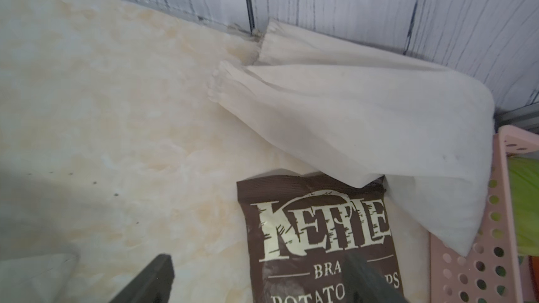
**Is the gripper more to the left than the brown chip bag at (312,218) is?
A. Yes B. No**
A. Yes

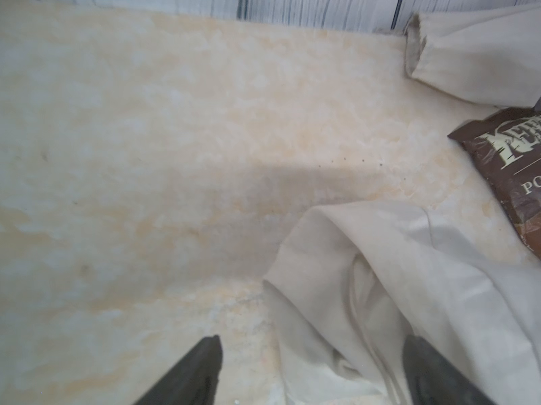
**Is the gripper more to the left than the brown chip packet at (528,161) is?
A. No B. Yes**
B. Yes

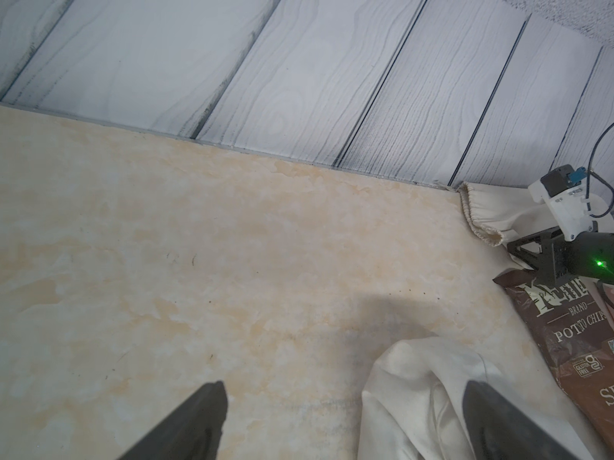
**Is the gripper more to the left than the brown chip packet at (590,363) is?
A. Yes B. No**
A. Yes

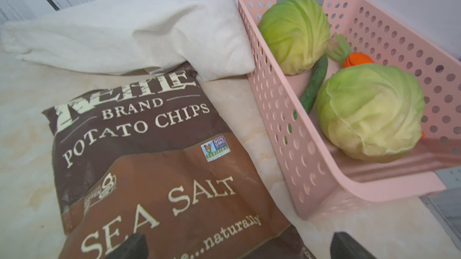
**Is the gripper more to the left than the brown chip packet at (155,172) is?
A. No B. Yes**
A. No

